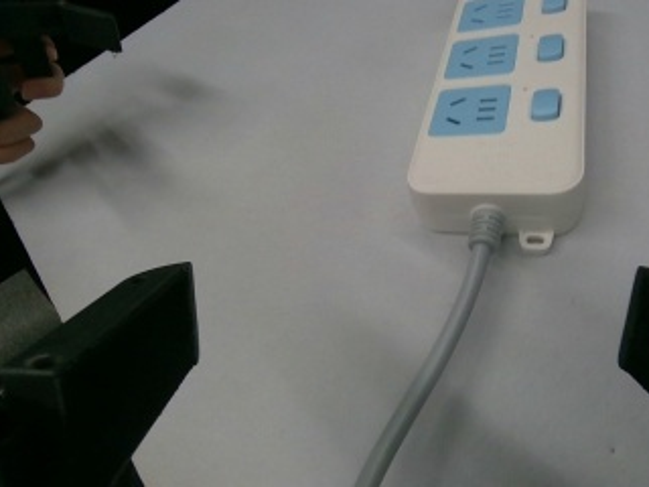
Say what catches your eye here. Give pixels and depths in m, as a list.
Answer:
- strip [497,112]: 0.190 m

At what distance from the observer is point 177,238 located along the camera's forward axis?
0.275 m

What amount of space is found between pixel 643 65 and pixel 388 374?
0.202m

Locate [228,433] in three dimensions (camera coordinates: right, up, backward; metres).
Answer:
(-0.039, -0.078, -0.185)

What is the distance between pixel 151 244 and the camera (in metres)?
0.281

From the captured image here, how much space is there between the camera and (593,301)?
15.4 centimetres

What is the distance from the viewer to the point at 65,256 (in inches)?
12.18

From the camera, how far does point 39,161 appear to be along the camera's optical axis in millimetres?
419

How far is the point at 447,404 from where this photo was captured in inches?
6.10

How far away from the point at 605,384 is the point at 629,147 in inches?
4.41

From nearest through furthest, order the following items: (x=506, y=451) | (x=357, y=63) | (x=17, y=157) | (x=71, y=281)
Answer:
(x=506, y=451) → (x=71, y=281) → (x=357, y=63) → (x=17, y=157)

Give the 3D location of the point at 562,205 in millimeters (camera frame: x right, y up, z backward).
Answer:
(91, 14, -161)

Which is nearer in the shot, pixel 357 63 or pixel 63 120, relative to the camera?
pixel 357 63

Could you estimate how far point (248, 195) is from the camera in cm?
27.2

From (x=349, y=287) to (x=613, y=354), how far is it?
10.7 cm

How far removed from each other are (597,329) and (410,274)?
0.248ft

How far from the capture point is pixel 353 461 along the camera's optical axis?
0.157m
